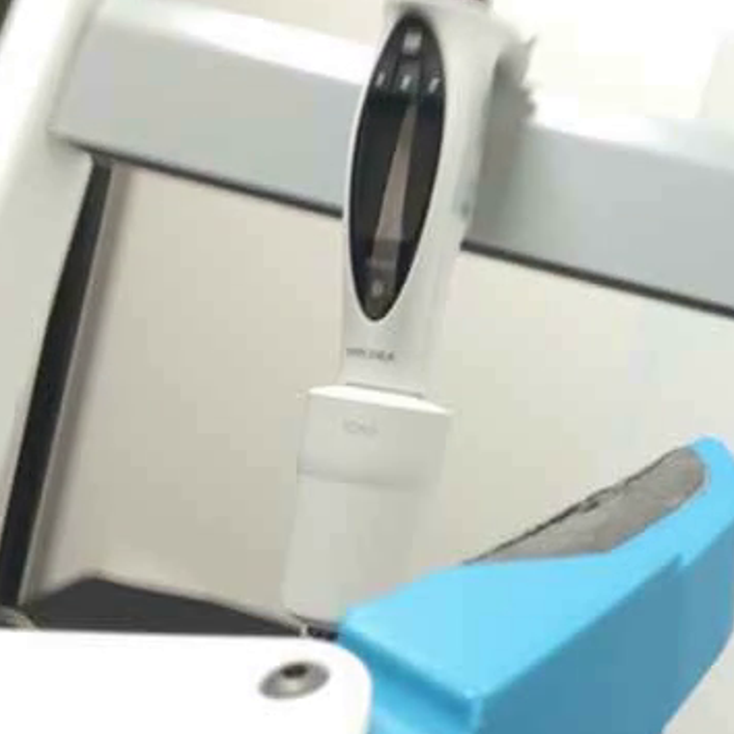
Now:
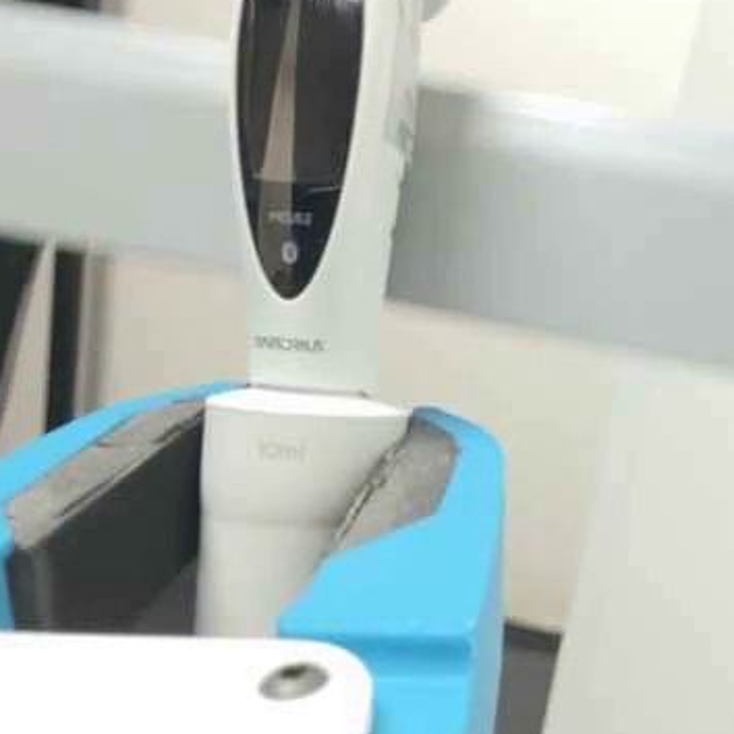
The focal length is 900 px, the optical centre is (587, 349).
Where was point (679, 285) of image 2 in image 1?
[706, 245]
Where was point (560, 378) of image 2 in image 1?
[542, 431]
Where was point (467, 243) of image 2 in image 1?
[550, 206]
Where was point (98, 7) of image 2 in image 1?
hidden
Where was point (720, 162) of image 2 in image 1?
out of view
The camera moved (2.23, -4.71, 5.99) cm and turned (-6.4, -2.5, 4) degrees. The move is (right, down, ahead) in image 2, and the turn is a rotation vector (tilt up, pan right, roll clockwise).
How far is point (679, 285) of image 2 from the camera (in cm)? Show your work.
Match in image 1: (706, 245)
Lens distortion: small
Without the rotation = (706, 245) rotated by (6.4, 2.5, -4) degrees = (738, 131)
Disparity in y = 131 - 285 = -154 px
Pixels from centre = 131 - 349 = -218 px
Depth = (focal length * move down - pixels from centre * move ahead) / disparity = (900 * (-4.71) - (-218) * 5.99) / (-154) = (-4239 - (-1305.82)) / (-154) = -2933.18 / (-154) = 19.0 cm
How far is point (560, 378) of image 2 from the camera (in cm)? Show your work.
Match in image 1: (542, 431)
Lens distortion: small
Without the rotation = (542, 431) rotated by (6.4, 2.5, -4) degrees = (584, 332)
Disparity in y = 332 - 378 = -46 px
Pixels from centre = 332 - 349 = -17 px
Depth = (focal length * move down - pixels from centre * move ahead) / disparity = (900 * (-4.71) - (-17) * 5.99) / (-46) = (-4239 - (-101.83)) / (-46) = -4137.17 / (-46) = 89.9 cm
